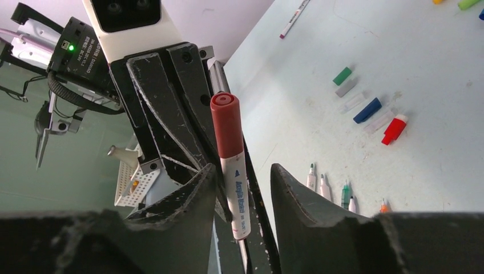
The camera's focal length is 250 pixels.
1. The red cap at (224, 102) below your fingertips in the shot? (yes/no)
no
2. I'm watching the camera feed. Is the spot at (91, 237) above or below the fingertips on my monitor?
below
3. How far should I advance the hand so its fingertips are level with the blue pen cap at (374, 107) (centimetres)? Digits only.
16
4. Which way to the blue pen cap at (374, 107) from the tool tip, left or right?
right
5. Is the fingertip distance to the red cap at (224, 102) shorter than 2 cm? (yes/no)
no
